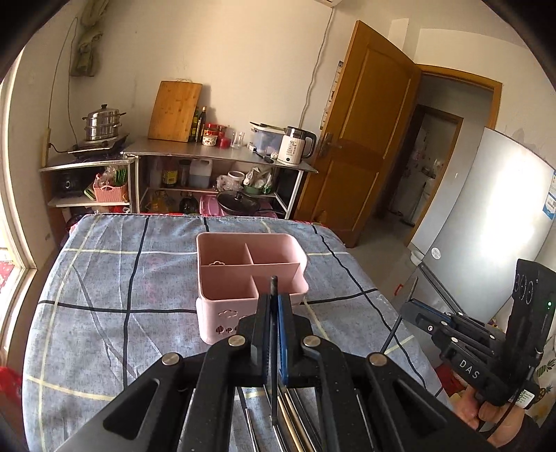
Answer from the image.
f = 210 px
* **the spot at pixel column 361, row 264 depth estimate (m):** 1.94
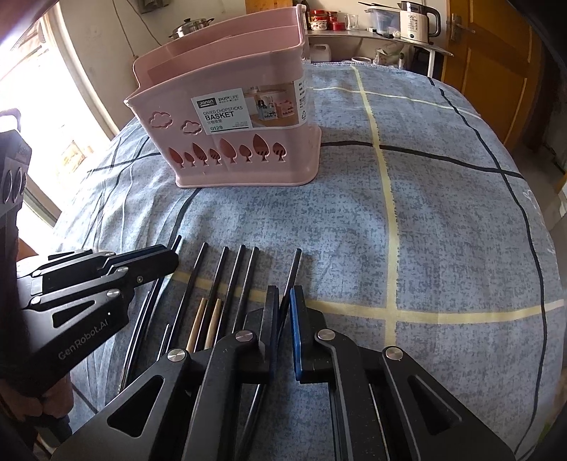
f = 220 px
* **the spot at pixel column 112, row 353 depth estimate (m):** 0.12
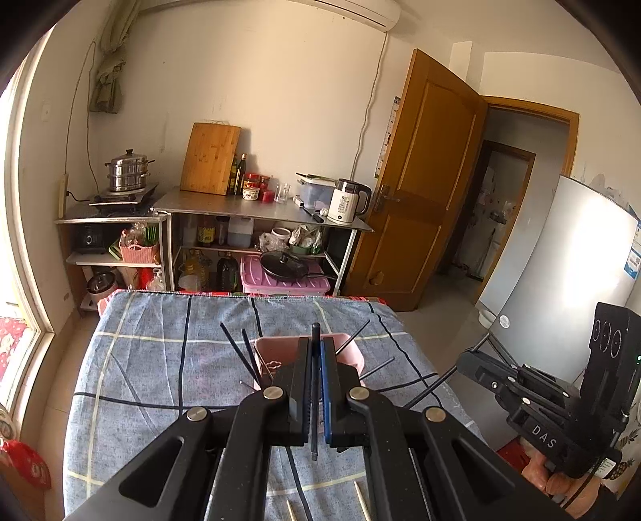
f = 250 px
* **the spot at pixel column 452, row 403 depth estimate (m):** 0.44
